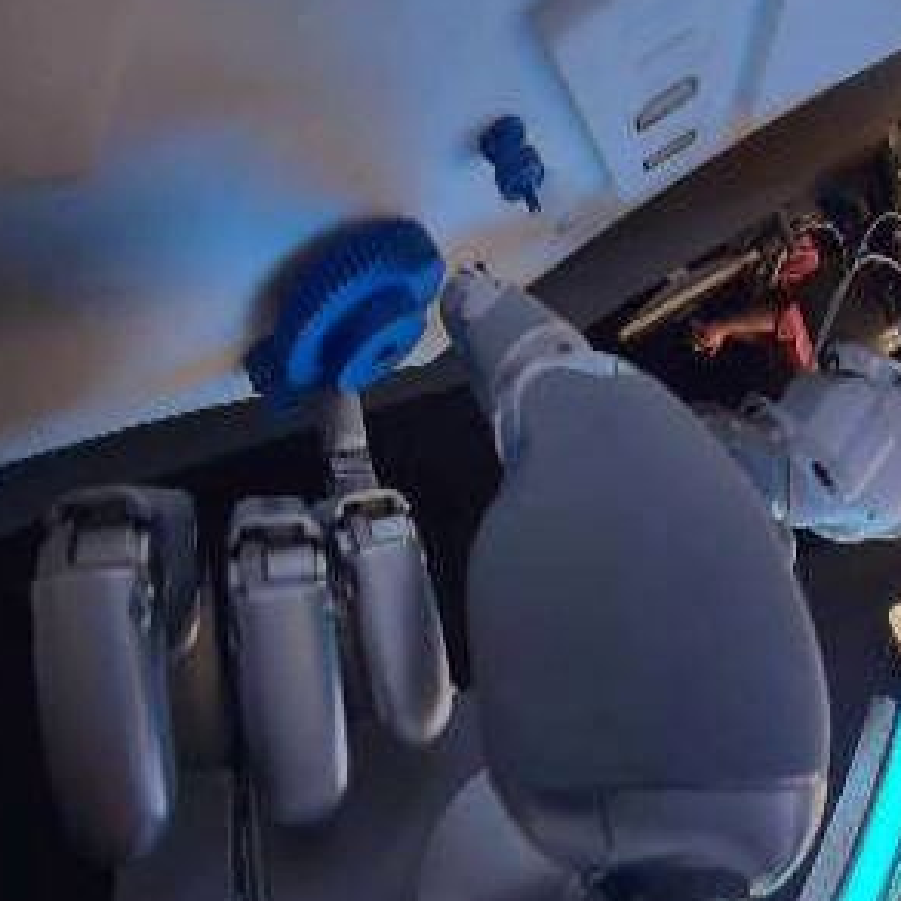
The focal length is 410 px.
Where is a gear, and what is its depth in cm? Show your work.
Position in the image: (361, 309)
Edge pixels: (279, 411), (421, 221)
Size in pixels = sqrt((421 - 279)^2 + (411 - 221)^2) = 237 px
Actual size ≈ 7.3 cm
Distance = focal length * actual size / size in pixels = 410 * 7.3 / 237 = 12.6 cm
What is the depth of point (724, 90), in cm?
10.4
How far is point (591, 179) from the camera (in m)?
0.15
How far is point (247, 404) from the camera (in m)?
0.21
